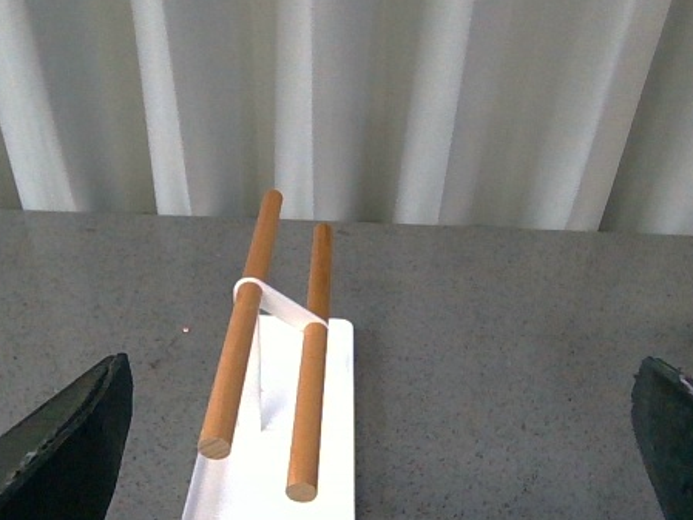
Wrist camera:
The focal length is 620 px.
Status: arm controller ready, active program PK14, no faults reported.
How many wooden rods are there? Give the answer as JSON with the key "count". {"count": 2}
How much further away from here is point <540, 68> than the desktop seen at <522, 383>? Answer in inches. 5.4
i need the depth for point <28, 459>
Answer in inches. 2.8
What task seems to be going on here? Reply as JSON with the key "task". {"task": "reaching toward a white stand that holds wooden rods, possibly to grasp a rod"}
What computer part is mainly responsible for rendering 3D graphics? The graphics card (GPU)
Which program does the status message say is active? The active program is PK14.
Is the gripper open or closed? Wide open
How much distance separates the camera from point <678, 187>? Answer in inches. 27.5
